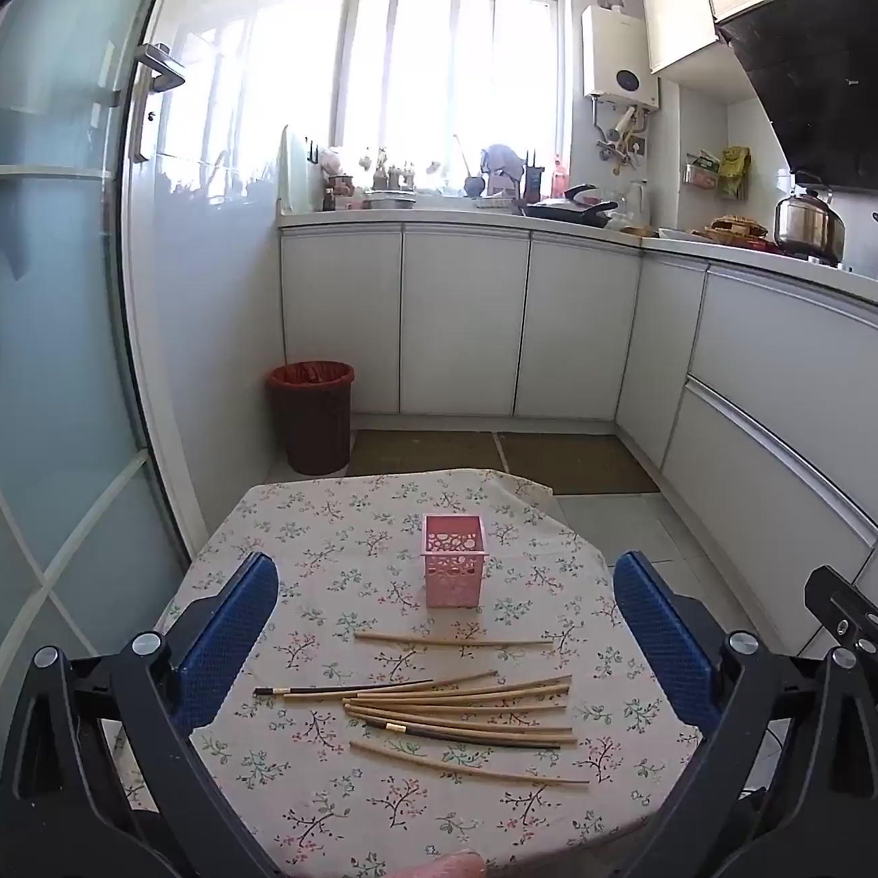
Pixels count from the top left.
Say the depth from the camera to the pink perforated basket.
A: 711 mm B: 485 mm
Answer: B
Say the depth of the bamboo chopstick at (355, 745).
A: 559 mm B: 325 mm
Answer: B
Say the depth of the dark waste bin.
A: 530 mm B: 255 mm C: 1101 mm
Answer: C
